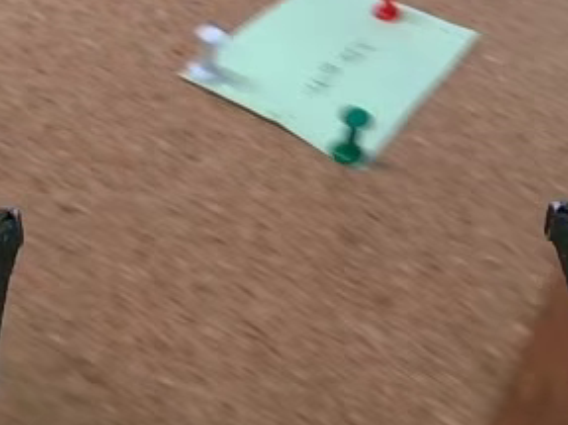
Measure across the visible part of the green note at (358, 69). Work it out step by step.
Real size ≈ 5.1 cm
Edges: (256, 16), (419, 102)
Size in the image = √((419 - 256)² + (102 - 16)²) = 184 px
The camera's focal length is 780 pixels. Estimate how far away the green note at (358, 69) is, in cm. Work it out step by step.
Distance from the camera = focal length · real size / size in the image = 780 · 5.1 / 184 = 21.6 cm
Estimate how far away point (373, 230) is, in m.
0.158
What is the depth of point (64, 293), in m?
0.137
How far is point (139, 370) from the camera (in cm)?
12.7
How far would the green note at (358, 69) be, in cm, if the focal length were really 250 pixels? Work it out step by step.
Distance from the camera = focal length · real size / size in the image = 250 · 5.1 / 184 = 6.9 cm
